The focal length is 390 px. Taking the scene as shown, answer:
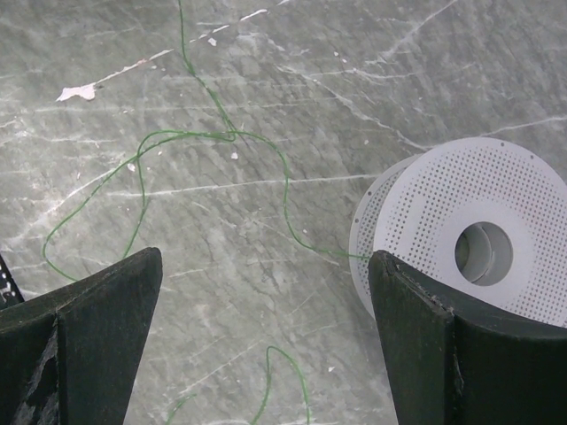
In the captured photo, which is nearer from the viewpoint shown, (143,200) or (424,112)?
(143,200)

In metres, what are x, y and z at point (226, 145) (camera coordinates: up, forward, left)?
(0.063, 0.364, 0.054)

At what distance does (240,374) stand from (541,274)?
282 mm

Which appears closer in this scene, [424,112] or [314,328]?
[314,328]

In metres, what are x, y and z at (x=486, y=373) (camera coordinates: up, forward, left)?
(-0.027, 0.064, -0.034)

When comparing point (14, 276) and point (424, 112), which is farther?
point (424, 112)

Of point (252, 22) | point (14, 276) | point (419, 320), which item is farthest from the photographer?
point (252, 22)

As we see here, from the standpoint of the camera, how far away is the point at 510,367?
0.057m

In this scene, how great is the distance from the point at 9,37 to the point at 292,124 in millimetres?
269

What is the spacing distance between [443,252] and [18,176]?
37.5 centimetres

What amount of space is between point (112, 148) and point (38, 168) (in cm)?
6.6

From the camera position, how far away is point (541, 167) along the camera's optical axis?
336mm

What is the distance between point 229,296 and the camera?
1.175ft

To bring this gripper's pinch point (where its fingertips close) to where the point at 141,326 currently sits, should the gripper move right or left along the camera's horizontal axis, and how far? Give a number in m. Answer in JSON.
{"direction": "left", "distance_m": 0.039}

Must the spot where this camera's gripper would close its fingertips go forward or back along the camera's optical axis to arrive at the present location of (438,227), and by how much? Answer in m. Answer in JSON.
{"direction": "forward", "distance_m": 0.171}

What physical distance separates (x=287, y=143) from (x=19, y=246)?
0.258 m

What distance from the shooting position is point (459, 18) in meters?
0.405

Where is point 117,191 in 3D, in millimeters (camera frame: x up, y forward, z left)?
(19, 348, 152)

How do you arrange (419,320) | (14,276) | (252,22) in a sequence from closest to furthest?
(419,320)
(14,276)
(252,22)

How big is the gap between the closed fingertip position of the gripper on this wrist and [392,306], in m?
0.053

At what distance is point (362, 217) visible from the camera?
1.239 ft

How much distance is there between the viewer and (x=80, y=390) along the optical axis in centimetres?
8.6

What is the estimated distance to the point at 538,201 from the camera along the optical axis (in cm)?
33.5

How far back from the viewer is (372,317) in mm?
376

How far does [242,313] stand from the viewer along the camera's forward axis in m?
0.359

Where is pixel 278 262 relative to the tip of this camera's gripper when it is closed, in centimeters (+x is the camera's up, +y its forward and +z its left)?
(-3.0, 21.7, -0.2)

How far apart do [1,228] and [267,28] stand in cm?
30.7
